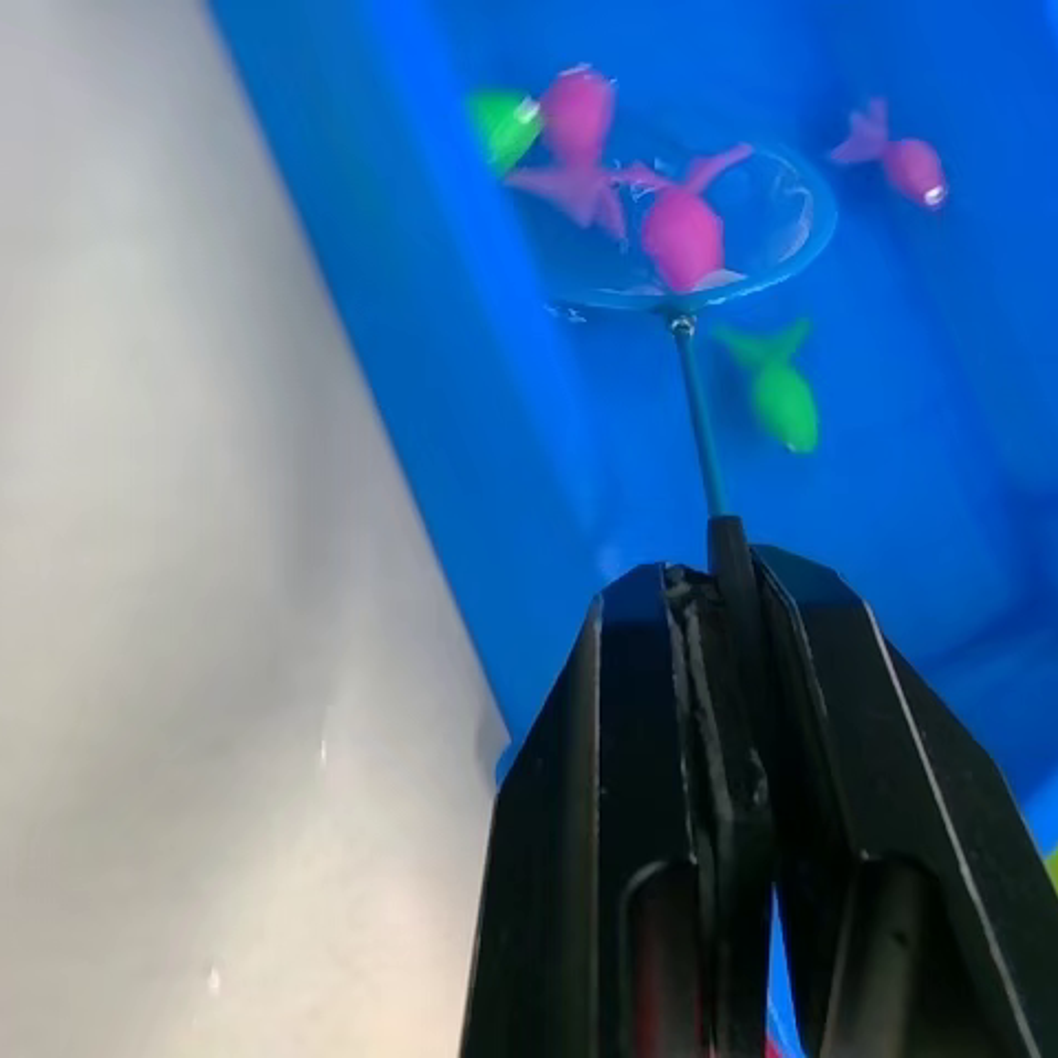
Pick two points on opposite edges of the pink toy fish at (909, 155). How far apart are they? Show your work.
Physical size ≈ 3.0 cm
Opposite edges: (852, 127), (943, 172)
Apparent size = √((943 - 852)² + (172 - 127)²) = 102 px
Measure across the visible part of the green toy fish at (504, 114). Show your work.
Physical size ≈ 1.5 cm
Opposite edges: (494, 90), (523, 155)
Apparent size = √((523 - 494)² + (155 - 90)²) = 71 px
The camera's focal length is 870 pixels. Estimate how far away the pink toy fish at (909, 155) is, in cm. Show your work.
Distance = focal length · physical size / apparent size = 870 · 3.0 / 102 = 25.6 cm
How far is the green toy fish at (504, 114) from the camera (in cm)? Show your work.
Distance = focal length · physical size / apparent size = 870 · 1.5 / 71 = 18.4 cm
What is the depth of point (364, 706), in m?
0.169
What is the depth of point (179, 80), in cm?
17.0
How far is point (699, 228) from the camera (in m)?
0.175
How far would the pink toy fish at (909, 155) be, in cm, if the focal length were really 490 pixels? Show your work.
Distance = focal length · physical size / apparent size = 490 · 3.0 / 102 = 14.4 cm
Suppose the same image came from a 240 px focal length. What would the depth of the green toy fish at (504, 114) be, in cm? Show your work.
Distance = focal length · physical size / apparent size = 240 · 1.5 / 71 = 5.1 cm
